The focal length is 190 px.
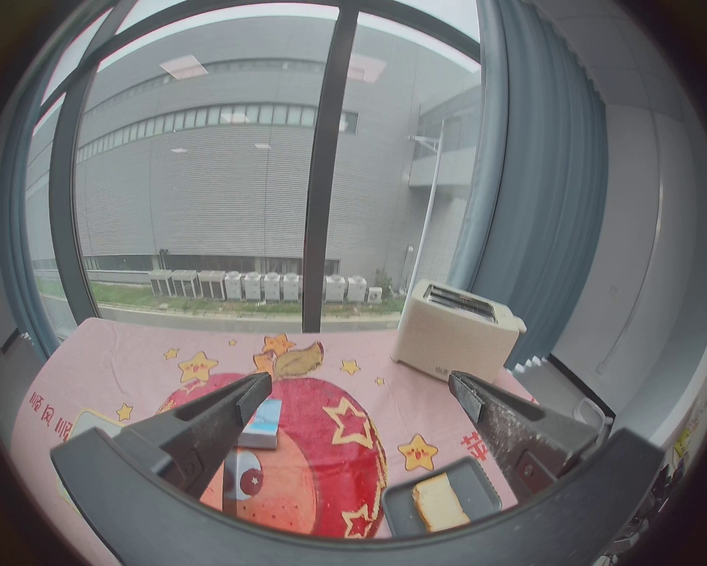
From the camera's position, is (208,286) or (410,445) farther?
(208,286)

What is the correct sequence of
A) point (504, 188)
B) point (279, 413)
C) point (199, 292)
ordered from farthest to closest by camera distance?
point (199, 292)
point (504, 188)
point (279, 413)

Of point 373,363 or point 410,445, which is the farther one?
point 373,363

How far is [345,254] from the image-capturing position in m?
0.715

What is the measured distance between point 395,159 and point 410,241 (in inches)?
12.48

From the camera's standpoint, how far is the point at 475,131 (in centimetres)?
57.5

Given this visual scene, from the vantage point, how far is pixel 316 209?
0.589 metres

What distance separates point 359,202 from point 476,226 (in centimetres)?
43.8

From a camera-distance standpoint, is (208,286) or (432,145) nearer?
(432,145)

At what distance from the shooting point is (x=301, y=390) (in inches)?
12.09

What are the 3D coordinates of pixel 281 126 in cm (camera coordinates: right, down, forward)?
(-23.4, -51.1, 49.7)

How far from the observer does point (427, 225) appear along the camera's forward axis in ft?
2.376

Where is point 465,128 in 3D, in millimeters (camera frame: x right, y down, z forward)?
(453, -623, 572)

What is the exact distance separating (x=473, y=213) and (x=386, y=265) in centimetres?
43.0

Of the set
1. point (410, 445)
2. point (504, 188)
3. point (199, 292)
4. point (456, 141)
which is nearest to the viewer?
point (410, 445)

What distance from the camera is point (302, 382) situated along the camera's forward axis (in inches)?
12.69

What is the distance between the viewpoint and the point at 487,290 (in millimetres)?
679

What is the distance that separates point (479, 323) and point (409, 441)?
0.227 meters

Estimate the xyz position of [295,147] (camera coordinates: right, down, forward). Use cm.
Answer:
(-19.1, -44.5, 53.9)

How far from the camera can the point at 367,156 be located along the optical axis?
1.893ft

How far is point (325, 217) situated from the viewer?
1.988 ft

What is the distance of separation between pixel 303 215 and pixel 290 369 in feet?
1.629

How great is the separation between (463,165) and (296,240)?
0.729 metres
